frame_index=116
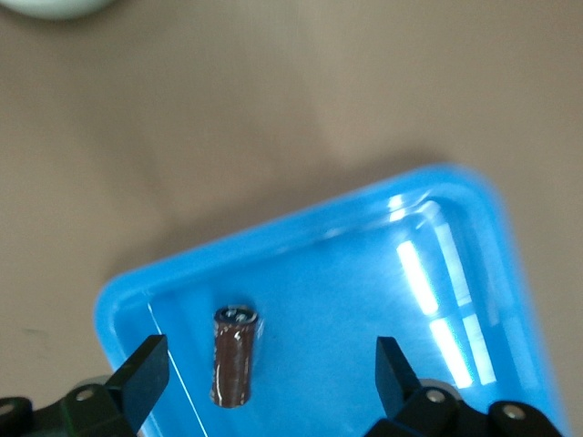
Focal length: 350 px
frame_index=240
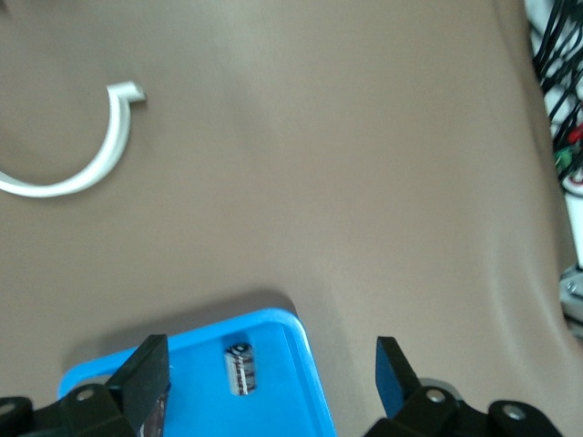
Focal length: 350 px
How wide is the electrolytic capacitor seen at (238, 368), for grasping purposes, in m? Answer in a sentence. In reality, the electrolytic capacitor seen at (238, 368) is 0.029 metres wide.
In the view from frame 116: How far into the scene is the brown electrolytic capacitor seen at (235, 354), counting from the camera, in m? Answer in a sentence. Measured from the camera, the brown electrolytic capacitor seen at (235, 354) is 0.228 metres away.
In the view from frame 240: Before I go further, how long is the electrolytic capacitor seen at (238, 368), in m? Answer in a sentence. The real-world length of the electrolytic capacitor seen at (238, 368) comes to approximately 0.054 metres.
